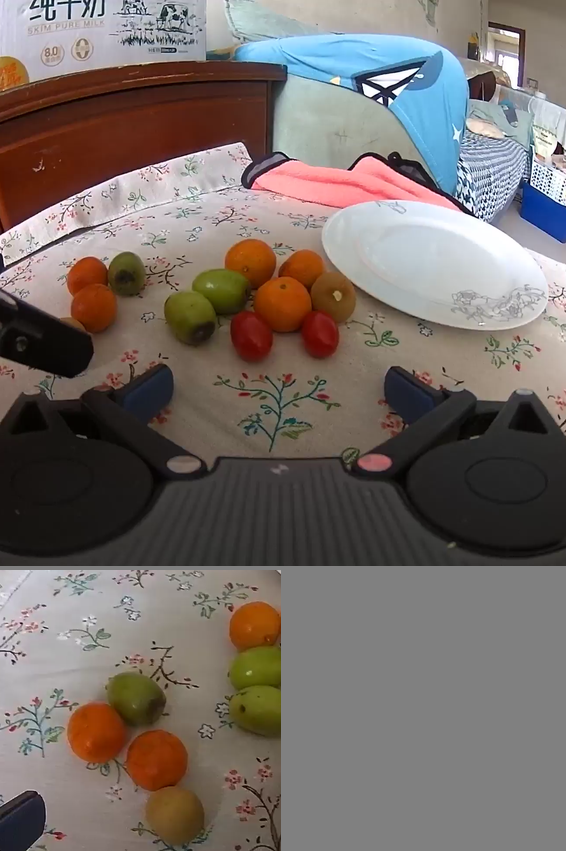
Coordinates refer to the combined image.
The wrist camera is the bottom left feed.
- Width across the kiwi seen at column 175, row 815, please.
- 3.0 cm
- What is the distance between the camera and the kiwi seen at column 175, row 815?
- 17.7 cm
